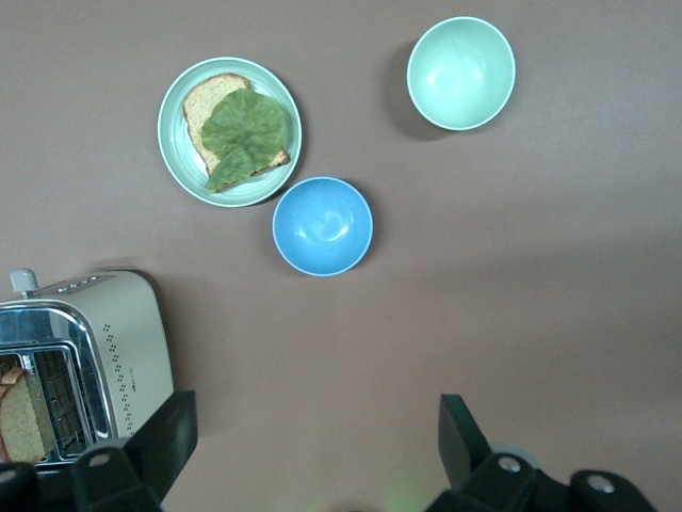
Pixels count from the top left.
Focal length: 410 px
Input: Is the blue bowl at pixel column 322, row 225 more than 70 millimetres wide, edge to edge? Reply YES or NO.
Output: YES.
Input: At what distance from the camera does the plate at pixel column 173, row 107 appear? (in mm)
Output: Roughly 568 millimetres.
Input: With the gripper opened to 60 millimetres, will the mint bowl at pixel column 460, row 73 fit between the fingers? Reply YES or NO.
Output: NO.
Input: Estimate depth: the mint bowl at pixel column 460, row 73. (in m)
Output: Roughly 0.554 metres.
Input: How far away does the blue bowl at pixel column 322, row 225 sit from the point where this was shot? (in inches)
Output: Roughly 23.6 inches.
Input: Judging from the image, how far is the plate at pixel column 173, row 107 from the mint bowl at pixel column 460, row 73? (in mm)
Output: Roughly 396 millimetres.
